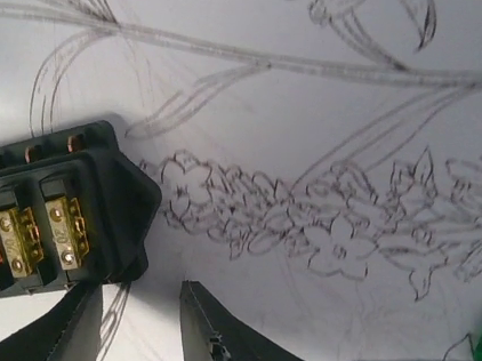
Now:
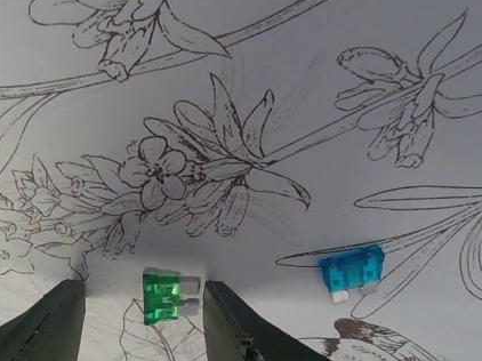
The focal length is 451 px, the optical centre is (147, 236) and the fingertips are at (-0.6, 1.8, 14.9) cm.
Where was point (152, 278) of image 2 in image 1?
out of view
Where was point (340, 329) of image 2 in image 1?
out of view
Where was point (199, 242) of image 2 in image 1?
out of view
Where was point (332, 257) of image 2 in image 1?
out of view
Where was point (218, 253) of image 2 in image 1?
out of view
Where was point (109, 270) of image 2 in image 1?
[453, 293]
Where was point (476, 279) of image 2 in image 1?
out of view
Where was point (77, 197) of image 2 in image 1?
[454, 201]
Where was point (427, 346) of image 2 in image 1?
out of view
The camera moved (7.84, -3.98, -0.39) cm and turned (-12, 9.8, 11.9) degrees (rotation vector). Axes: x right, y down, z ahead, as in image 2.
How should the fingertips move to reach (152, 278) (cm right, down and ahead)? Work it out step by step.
Match in image 1: out of view, so can't triangulate
Depth by eye ≈ 14.8 cm
Right of the camera = (x - centre x) · depth / focal length = (152 - 147) · 14.8 / 451 = 0.2 cm
Down from the camera = (y - centre y) · depth / focal length = (278 - 236) · 14.8 / 451 = 1.4 cm
Offset = (right, down, depth) - fingertips = (0.2, 1.4, 14.8) - (-0.6, 1.8, 14.9) = (0.8, -0.4, -0.1) cm
Between the fingers? yes
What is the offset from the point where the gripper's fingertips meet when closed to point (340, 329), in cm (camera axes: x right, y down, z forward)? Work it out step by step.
Match in image 1: out of view, so can't triangulate
Depth by eye ≈ 15.9 cm
Right of the camera = (x - centre x) · depth / focal length = (340 - 147) · 15.9 / 451 = 6.8 cm
Down from the camera = (y - centre y) · depth / focal length = (329 - 236) · 15.9 / 451 = 3.3 cm
Offset = (right, down, depth) - fingertips = (6.8, 3.3, 15.9) - (-0.6, 1.8, 14.9) = (7.4, 1.5, 1.0) cm
Between the fingers? no
